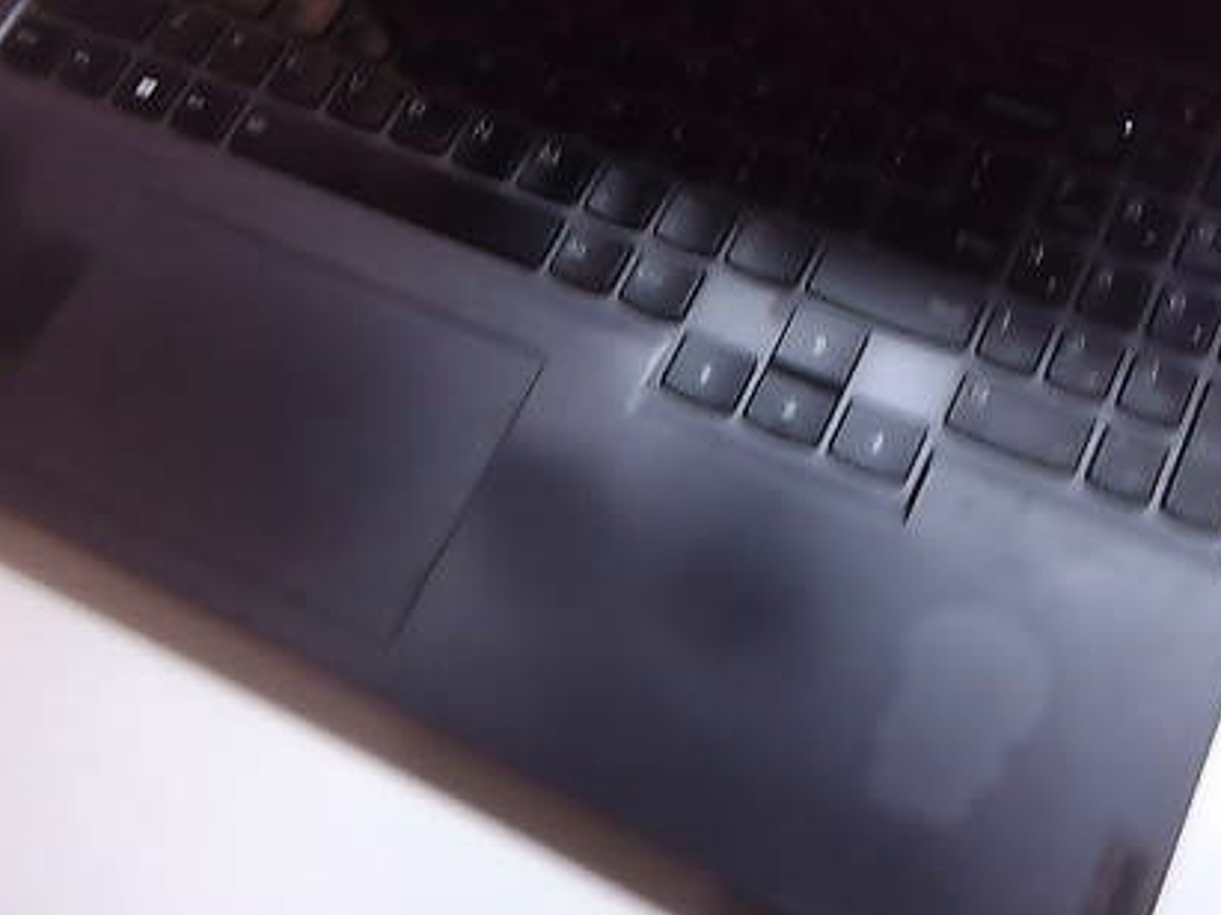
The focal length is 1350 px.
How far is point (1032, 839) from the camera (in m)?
0.258
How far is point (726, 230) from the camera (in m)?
0.321
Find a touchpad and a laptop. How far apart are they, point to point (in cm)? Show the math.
Touchpad: pixel (265, 414), depth ~ 31.7 cm
Laptop: pixel (693, 248), depth ~ 32.0 cm
Difference in the image plane ~ 10.8 cm
Depth difference = 32.0 - 31.7 = 0.3 cm
Distance = sqrt(difference in the image plane**2 + depth difference**2) = sqrt(10.8**2 + 0.3**2) = 10.8 cm
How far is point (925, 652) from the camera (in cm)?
27.3
